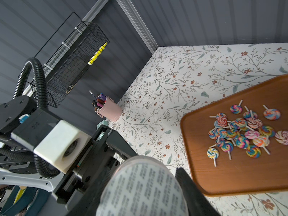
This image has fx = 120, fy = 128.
the brown tray at (285, 168) lateral offset from the gripper axis: right by 0.269 m
the brown tray at (285, 168) observed depth: 0.232 m
